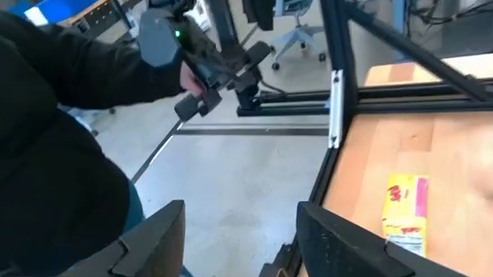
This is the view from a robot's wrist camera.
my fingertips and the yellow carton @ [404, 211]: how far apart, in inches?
It's 11.9 inches.
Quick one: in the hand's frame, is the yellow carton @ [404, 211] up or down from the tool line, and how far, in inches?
Go 4.4 inches down.
